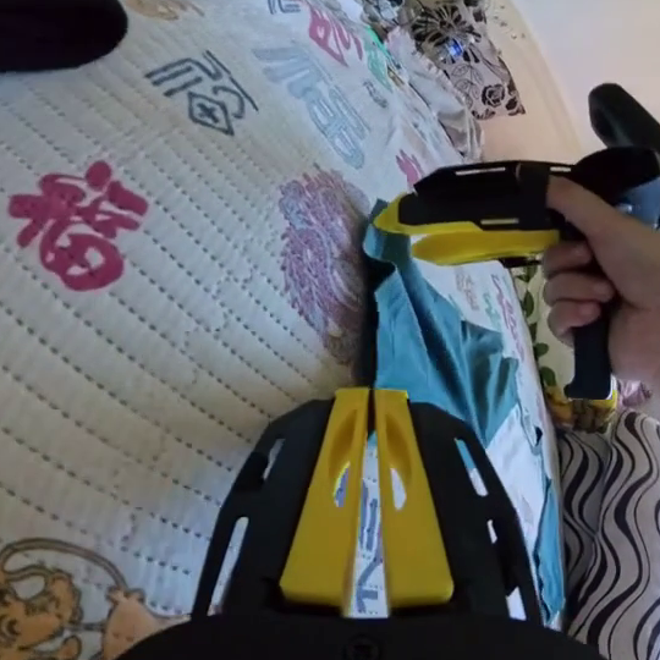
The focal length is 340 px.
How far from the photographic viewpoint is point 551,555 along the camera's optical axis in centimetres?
50.2

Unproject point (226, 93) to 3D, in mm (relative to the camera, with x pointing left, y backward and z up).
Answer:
(76, -211, 168)

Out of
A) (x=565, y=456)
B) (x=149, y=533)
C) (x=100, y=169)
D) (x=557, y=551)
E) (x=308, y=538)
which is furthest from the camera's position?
(x=565, y=456)

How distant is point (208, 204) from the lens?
0.174m

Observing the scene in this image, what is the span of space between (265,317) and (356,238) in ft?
0.451

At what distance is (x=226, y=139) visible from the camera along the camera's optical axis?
7.83 inches

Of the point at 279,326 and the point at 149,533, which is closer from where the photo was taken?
the point at 149,533

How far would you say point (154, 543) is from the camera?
0.102 metres

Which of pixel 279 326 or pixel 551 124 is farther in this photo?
pixel 551 124

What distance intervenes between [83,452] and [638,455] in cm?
142.7

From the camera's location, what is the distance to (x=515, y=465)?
0.451 meters

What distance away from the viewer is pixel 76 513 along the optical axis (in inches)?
3.40

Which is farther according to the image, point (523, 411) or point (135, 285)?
point (523, 411)

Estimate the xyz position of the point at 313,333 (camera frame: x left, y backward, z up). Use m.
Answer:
(0.010, -0.207, -0.002)

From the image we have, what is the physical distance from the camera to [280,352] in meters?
0.182

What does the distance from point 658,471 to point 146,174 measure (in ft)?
4.820

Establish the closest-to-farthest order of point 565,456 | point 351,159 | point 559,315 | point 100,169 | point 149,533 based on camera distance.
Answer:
1. point 149,533
2. point 100,169
3. point 559,315
4. point 351,159
5. point 565,456

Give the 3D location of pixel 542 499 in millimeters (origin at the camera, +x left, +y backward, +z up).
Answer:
(-444, -572, -347)

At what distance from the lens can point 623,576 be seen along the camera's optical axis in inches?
22.02

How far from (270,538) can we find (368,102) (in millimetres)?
605

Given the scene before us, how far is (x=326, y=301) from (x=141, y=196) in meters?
0.127

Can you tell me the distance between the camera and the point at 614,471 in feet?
2.835

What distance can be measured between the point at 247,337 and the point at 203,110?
15.0 cm
